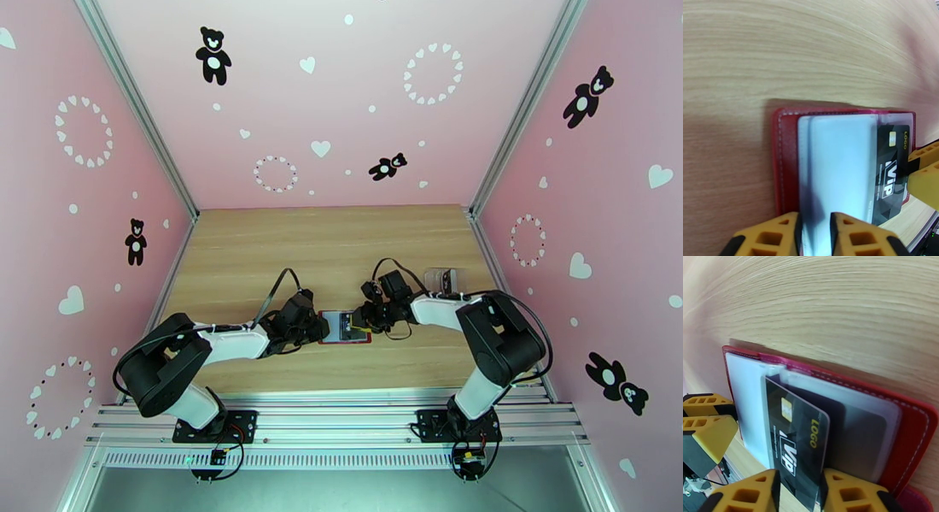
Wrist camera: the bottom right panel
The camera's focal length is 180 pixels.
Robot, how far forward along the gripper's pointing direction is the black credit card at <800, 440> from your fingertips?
0.8 cm.
